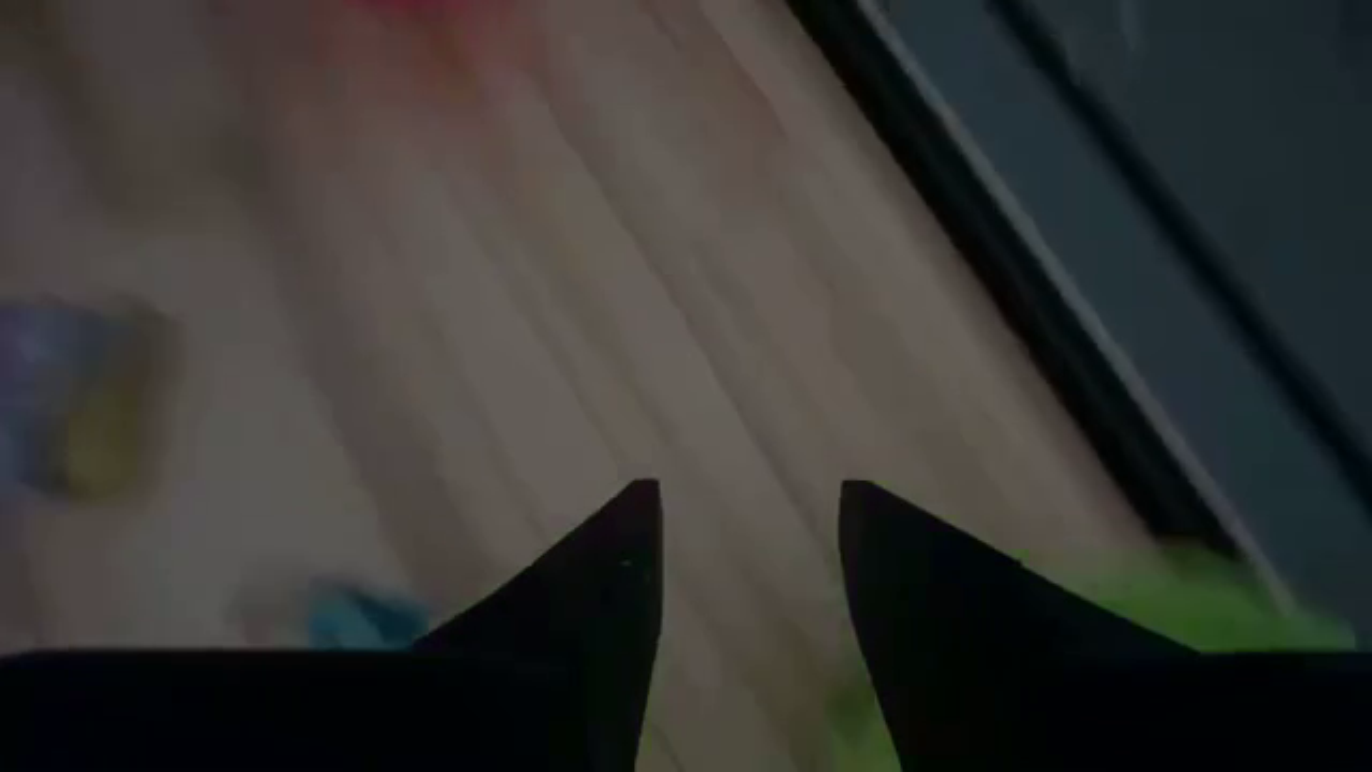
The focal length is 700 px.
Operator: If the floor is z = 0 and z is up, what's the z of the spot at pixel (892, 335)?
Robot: about 0.0 centimetres
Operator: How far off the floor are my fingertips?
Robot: about 17.4 centimetres
